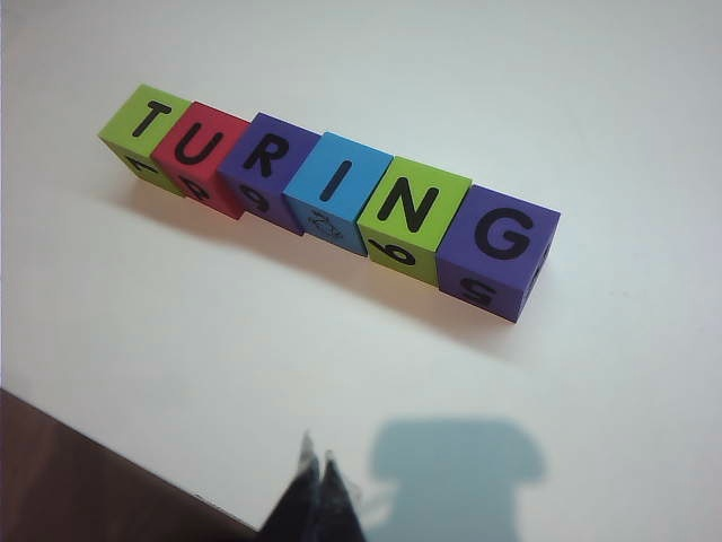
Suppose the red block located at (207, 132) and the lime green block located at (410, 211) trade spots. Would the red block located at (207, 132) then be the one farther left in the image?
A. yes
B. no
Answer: B. no
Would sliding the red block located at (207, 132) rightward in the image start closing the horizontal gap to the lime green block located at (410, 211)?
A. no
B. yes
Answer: B. yes
